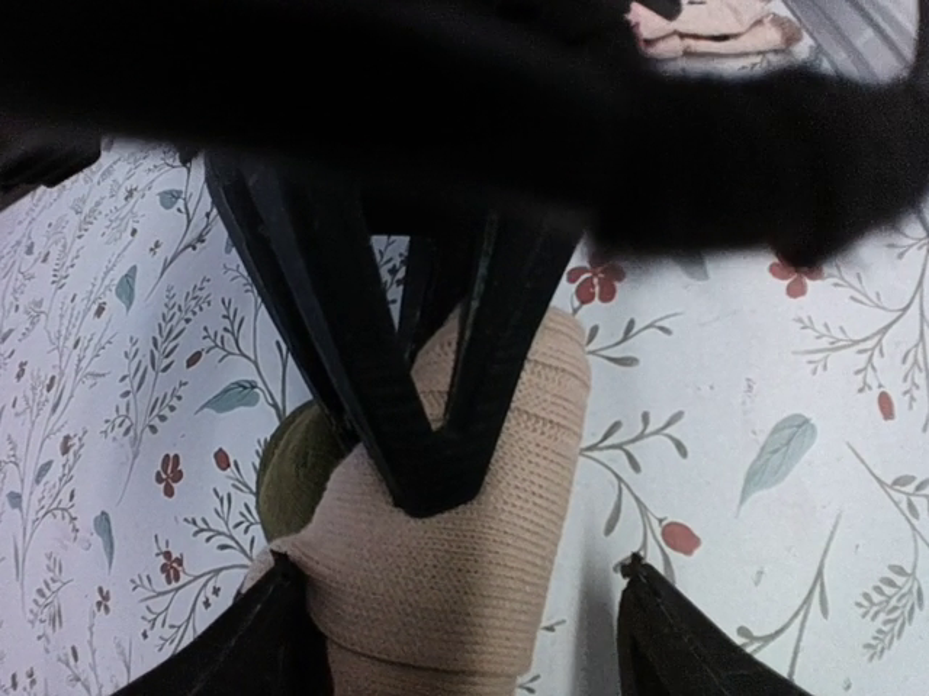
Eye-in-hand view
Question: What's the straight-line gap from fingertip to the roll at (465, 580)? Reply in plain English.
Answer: The gap from the gripper tips to the roll at (465, 580) is around 1.4 centimetres.

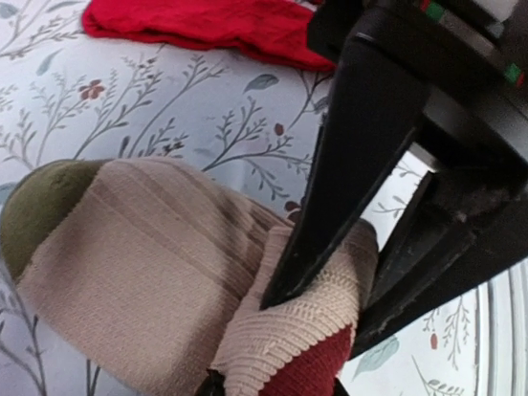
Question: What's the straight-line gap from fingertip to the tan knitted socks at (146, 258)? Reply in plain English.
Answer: The gap from the gripper tips to the tan knitted socks at (146, 258) is around 5.9 centimetres.

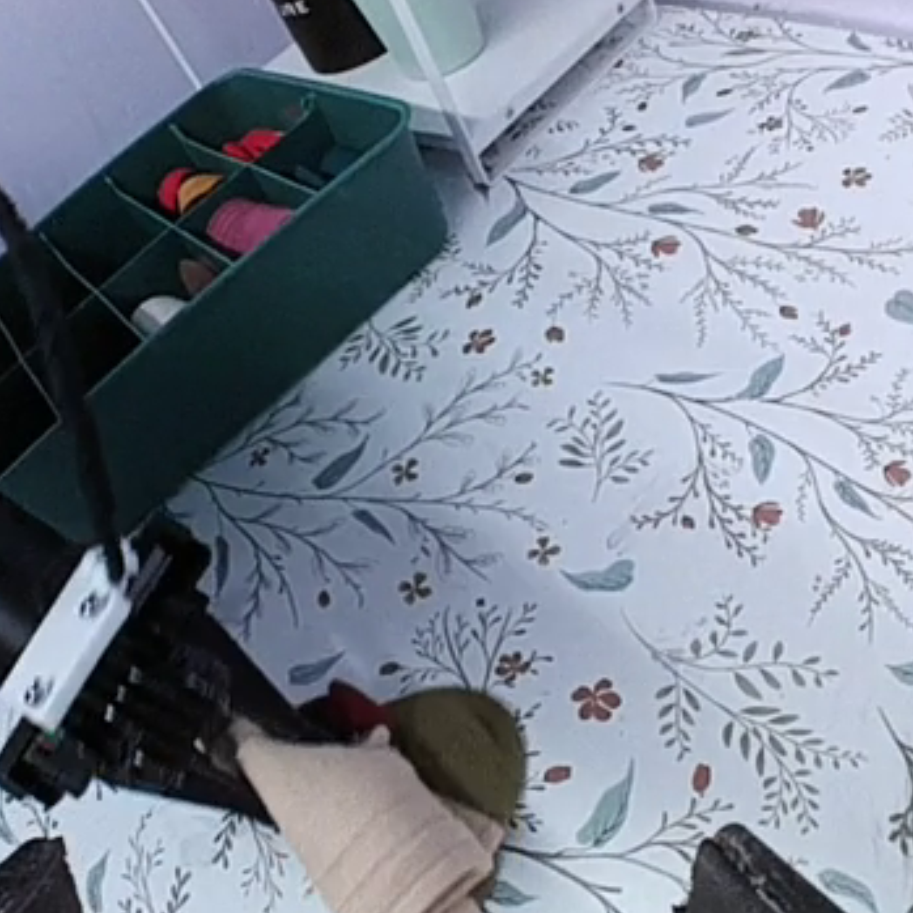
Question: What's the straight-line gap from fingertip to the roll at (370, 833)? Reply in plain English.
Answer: The gap from the gripper tips to the roll at (370, 833) is around 16.3 centimetres.

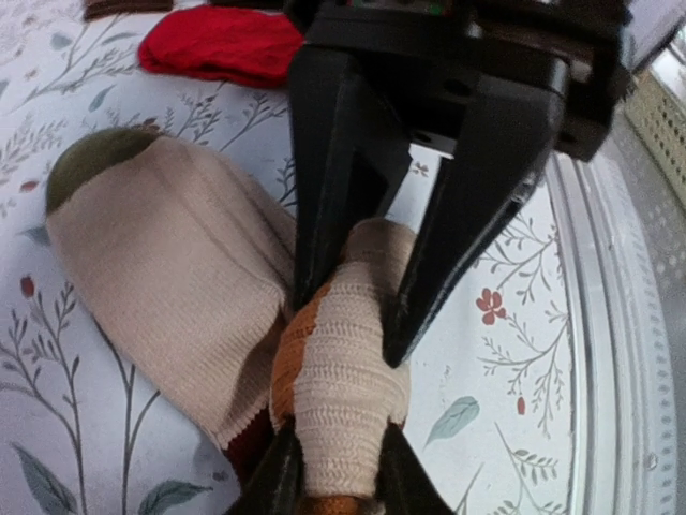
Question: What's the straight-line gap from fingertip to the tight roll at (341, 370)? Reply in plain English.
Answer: The gap from the gripper tips to the tight roll at (341, 370) is around 2.6 centimetres.

